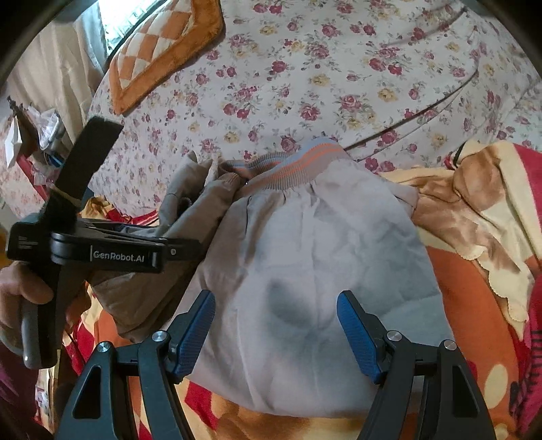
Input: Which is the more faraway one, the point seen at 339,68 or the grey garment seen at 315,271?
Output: the point seen at 339,68
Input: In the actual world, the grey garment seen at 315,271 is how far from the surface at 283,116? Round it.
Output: roughly 0.24 m
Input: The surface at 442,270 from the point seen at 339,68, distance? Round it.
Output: roughly 0.30 m
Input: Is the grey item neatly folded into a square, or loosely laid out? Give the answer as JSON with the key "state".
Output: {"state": "loosely laid out"}
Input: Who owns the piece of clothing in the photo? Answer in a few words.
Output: Can't tell from the photo.
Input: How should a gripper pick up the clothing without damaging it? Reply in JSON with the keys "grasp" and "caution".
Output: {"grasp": "pinch a raised fold of the fabric gently and lift slowly", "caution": "avoid pinching the cover underneath or pulling hard on the fabric"}
